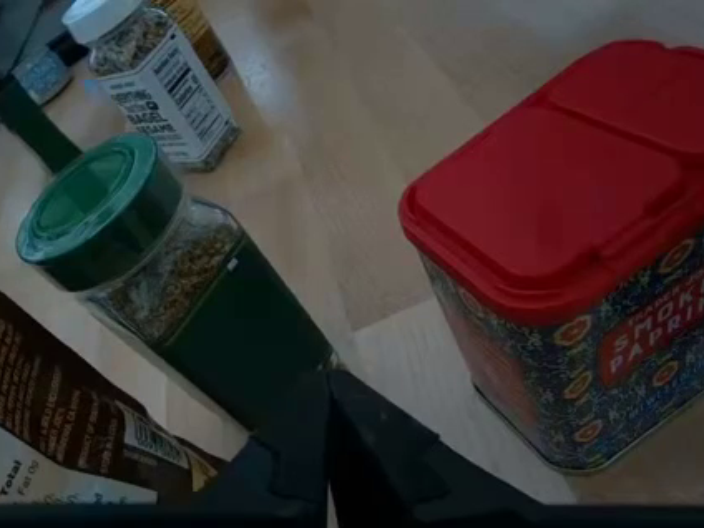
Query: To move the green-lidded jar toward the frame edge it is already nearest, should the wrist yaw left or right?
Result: right
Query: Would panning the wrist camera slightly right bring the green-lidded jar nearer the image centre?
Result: no
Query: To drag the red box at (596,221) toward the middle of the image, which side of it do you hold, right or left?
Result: left
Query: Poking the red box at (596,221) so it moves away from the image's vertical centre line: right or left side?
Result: left
